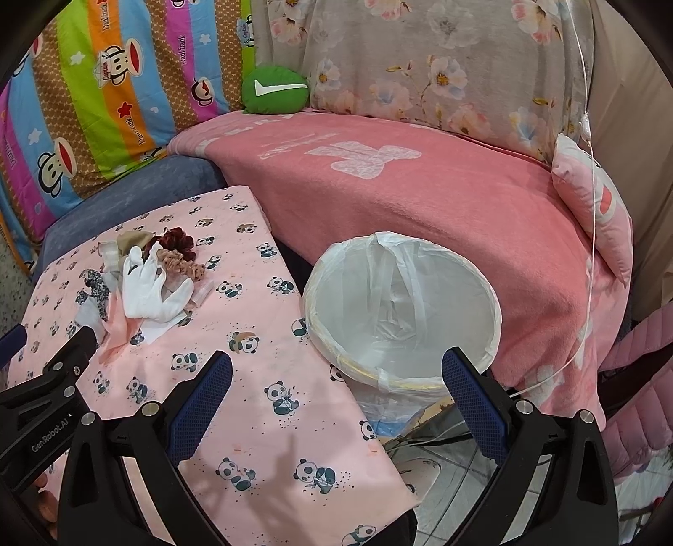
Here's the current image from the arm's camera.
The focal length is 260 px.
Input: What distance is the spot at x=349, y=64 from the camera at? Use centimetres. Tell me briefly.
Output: The z-distance from the camera to the spot at x=349, y=64 is 83.8 centimeters.
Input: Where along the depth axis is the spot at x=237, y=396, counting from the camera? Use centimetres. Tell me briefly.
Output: The z-distance from the camera to the spot at x=237, y=396 is 22.5 centimeters.
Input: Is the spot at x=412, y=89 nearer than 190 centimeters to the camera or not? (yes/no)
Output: Yes
